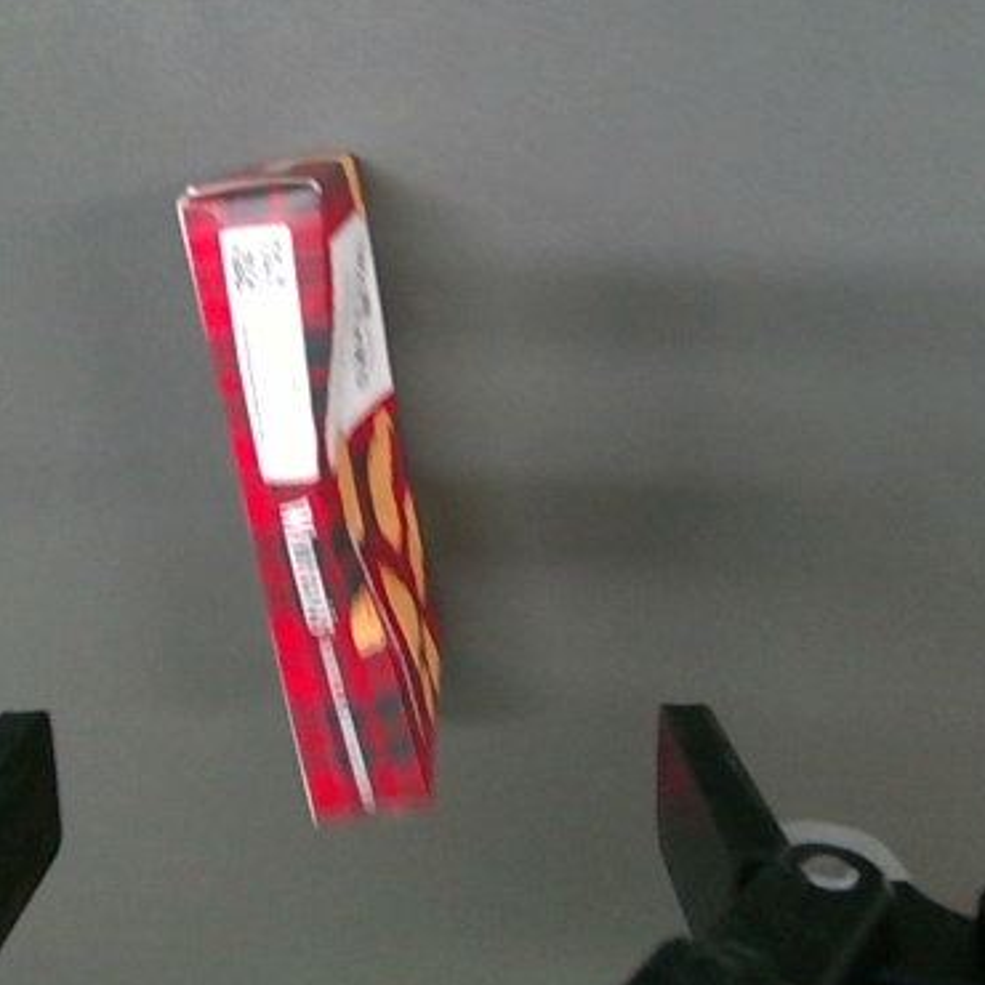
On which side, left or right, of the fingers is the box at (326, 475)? Left.
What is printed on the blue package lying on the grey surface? The package is red, not blue; it has a plaid pattern and text.
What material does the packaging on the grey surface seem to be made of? Thin cardboard
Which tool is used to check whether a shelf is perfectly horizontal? A spirit level
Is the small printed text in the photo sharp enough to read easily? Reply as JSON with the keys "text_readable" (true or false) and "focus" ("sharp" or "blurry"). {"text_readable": false, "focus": "blurry"}
